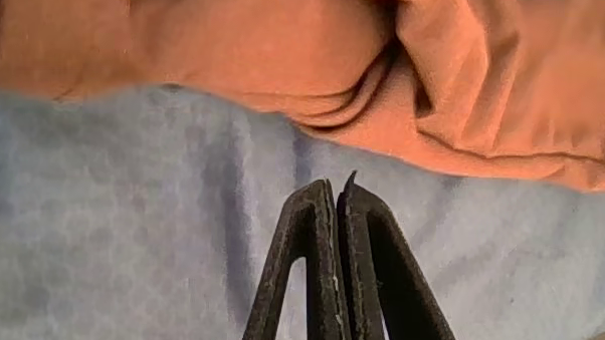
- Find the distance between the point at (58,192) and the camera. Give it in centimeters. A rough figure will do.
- 16 cm
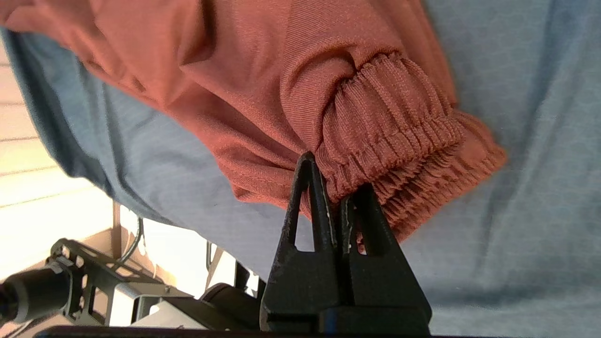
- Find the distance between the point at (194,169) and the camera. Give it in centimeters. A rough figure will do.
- 29 cm
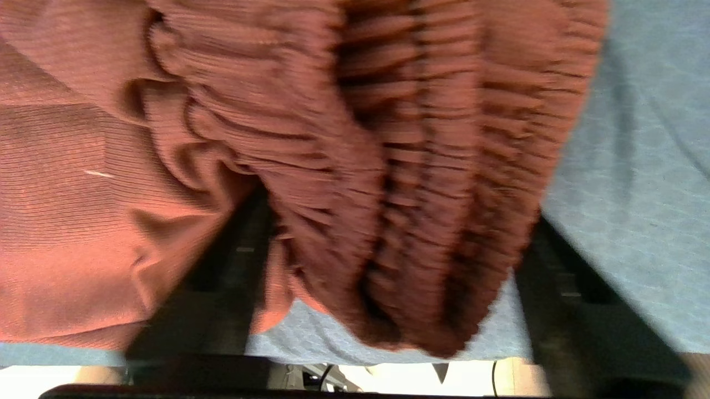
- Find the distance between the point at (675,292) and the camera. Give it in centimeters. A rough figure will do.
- 14 cm
